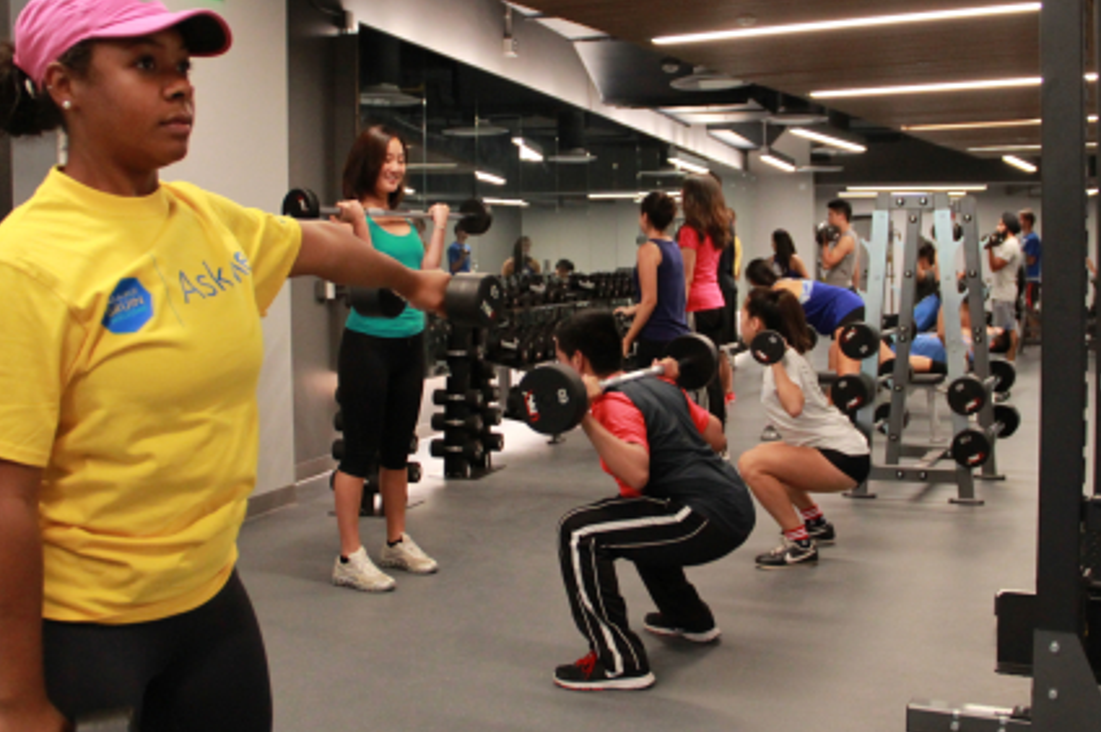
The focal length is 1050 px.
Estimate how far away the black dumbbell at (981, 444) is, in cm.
432.0
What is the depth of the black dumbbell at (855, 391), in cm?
451.2
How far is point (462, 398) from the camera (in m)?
4.95
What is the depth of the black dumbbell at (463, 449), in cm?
504.7
